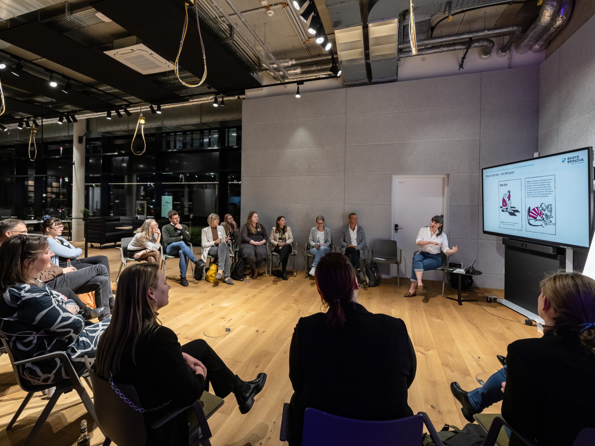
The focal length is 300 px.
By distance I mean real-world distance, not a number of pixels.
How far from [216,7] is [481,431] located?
535cm

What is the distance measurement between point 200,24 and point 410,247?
202 inches

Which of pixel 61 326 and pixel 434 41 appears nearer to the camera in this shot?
pixel 61 326

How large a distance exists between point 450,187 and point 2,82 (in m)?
8.79

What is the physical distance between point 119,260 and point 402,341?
749 cm

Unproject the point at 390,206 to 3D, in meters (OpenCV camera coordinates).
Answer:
(1.77, -0.32, 5.86)

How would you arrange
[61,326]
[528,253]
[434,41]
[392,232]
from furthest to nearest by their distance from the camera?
[392,232]
[434,41]
[528,253]
[61,326]

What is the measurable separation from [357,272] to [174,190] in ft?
20.8

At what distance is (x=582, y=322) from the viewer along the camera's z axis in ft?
3.79

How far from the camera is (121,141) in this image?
31.5ft

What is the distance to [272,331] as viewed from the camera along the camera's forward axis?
132 inches

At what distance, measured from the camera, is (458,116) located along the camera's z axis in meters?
5.46

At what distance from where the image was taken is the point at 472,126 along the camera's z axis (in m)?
5.40

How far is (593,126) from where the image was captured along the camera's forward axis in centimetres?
358

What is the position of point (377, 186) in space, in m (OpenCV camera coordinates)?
(1.55, -0.72, 5.94)

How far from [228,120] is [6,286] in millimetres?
6978

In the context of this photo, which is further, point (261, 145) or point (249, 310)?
point (261, 145)

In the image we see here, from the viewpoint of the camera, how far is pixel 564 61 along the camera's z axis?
419cm

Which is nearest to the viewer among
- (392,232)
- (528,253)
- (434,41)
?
(528,253)

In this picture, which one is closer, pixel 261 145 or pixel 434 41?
pixel 434 41

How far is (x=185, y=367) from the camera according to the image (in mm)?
1243

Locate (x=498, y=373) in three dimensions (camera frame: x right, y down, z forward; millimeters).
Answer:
(1050, 787, 1618)

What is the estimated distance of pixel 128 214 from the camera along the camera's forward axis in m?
9.91
